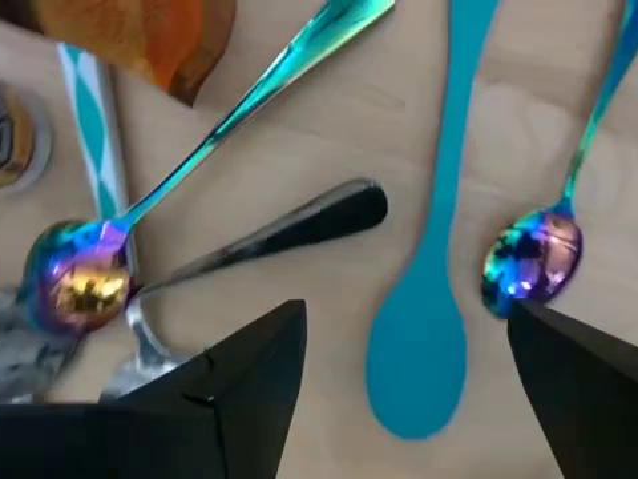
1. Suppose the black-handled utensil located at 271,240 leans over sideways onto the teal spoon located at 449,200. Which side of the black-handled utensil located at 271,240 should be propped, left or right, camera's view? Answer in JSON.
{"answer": "right"}
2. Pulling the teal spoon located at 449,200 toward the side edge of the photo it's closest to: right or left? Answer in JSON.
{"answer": "right"}
